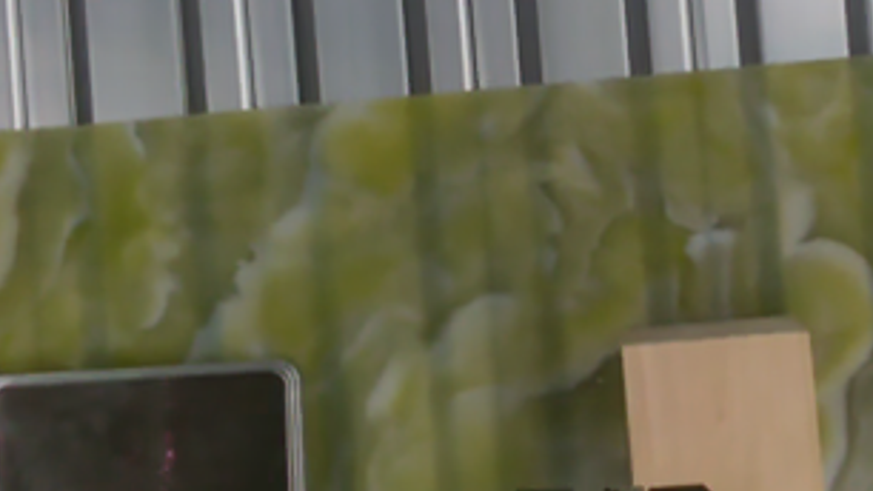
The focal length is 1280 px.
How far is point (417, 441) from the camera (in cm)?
45.7
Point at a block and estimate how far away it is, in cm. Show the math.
Location: (720, 403)
Opposite edges: (632, 438), (816, 420)
Size in pixels = sqrt((816 - 632)^2 + (438 - 420)^2) = 185 px
True size: about 5.8 cm
Distance = focal length * true size / size in pixels = 1280 * 5.8 / 185 = 40.1 cm
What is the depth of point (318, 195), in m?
0.459
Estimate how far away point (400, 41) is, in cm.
46.2
